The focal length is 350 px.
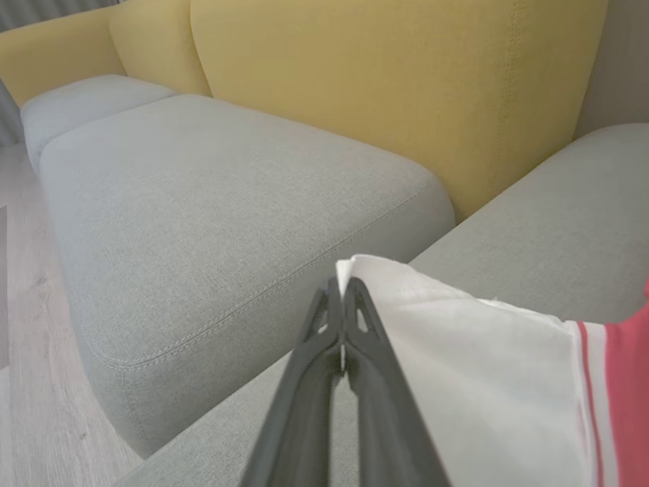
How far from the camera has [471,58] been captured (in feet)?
1.584

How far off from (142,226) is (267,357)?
10.78 inches

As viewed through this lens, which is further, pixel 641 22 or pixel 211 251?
pixel 641 22

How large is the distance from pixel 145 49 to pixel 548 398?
1952 millimetres

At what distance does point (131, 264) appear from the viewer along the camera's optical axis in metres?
0.447

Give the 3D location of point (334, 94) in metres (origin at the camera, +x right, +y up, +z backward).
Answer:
(0.021, 0.317, -0.743)

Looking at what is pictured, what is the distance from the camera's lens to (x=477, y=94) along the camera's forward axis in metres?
0.504

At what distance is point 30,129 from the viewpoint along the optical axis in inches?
52.88

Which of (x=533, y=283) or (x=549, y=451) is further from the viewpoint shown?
(x=533, y=283)

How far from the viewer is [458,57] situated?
0.496m

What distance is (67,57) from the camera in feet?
6.482

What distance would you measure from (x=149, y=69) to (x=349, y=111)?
4.650 feet

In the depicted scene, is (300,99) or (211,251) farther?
(300,99)

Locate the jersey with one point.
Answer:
(488,384)

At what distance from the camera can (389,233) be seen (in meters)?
0.485

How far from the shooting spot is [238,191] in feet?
1.755

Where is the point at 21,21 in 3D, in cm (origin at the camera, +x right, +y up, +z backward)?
(-211.1, 155.0, -241.6)

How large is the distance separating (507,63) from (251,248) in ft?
1.397
